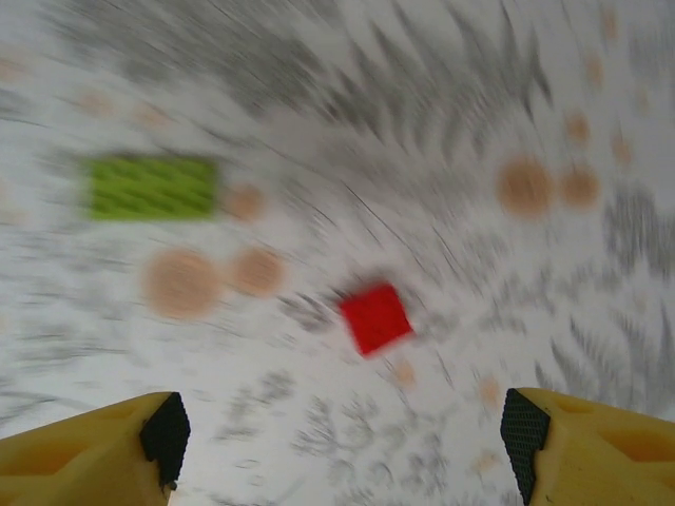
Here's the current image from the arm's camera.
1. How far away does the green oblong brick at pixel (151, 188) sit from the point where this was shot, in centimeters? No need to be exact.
21 centimeters
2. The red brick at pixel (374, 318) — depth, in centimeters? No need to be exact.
22 centimeters
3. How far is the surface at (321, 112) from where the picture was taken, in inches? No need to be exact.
9 inches
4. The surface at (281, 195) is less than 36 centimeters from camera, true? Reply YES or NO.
YES
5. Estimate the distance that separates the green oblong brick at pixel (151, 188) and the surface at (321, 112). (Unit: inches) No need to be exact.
4 inches
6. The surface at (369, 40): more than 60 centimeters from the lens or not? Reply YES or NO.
NO
